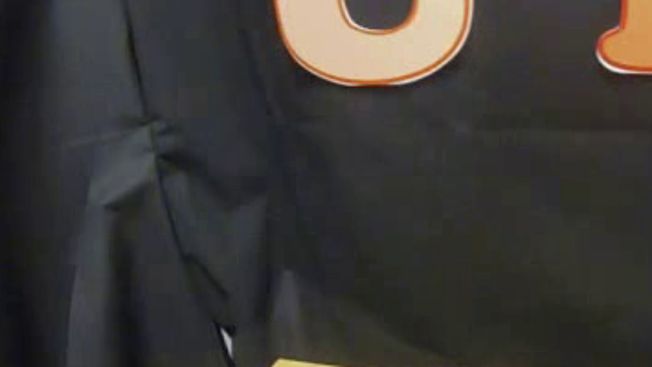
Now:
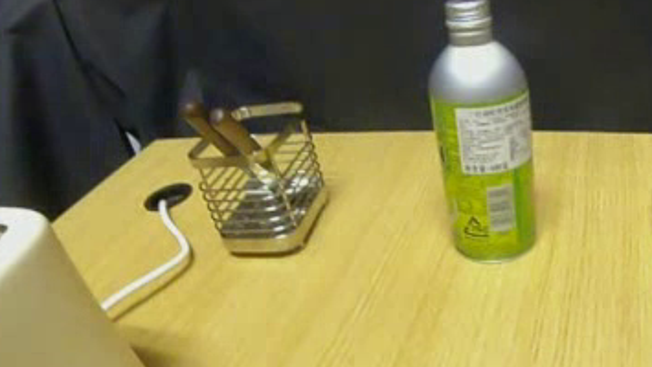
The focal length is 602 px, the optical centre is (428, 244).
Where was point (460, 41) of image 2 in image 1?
out of view
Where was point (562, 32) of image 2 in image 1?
out of view
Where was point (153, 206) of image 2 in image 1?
out of view
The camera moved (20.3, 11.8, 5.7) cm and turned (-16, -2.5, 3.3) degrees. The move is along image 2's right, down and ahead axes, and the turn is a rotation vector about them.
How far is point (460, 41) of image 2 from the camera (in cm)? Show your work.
Same point in image 1: out of view, so can't triangulate
Estimated depth: about 34.6 cm
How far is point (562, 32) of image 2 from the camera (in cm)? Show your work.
Same point in image 1: out of view, so can't triangulate
Estimated depth: about 59.7 cm
